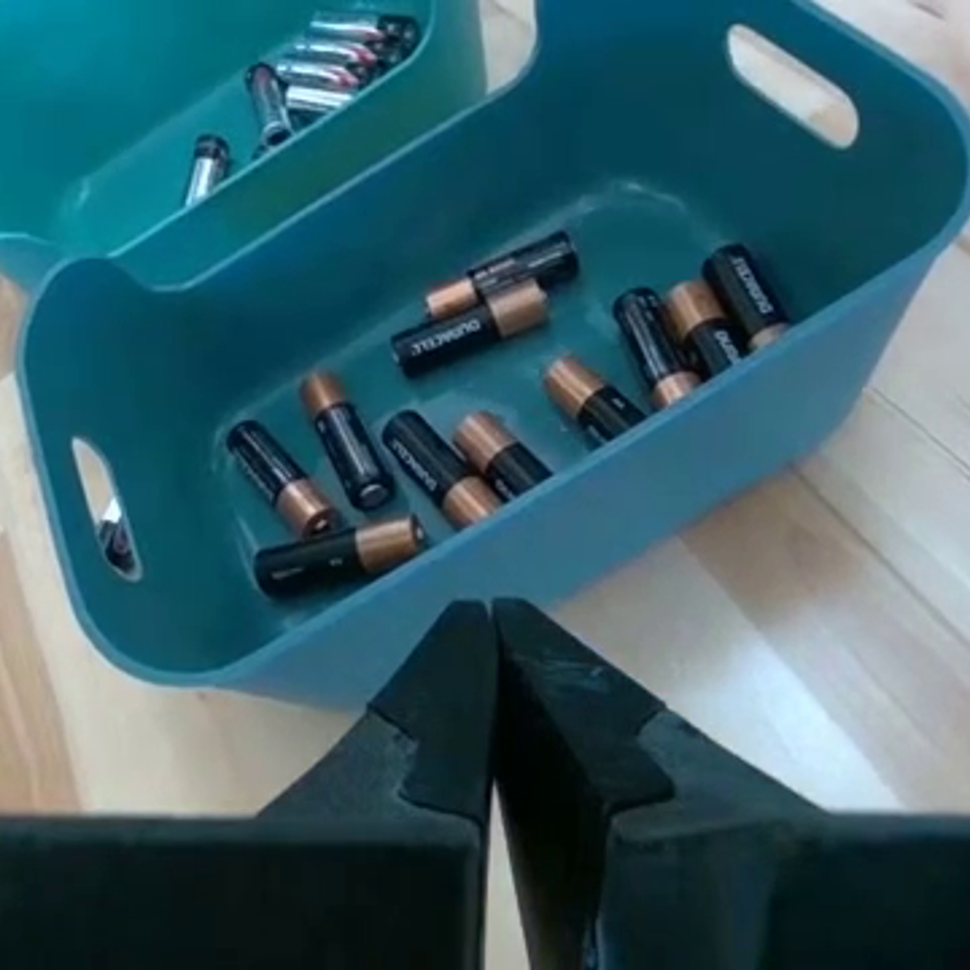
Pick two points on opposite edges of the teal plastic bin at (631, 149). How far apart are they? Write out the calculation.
True span ~ 20.3 cm
Edge pixels: (64, 569), (938, 88)
Apparent span = sqrt((938 - 64)**2 + (569 - 88)**2) = 998 px
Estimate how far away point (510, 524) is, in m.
0.164
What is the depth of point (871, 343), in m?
0.179
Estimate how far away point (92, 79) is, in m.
0.370
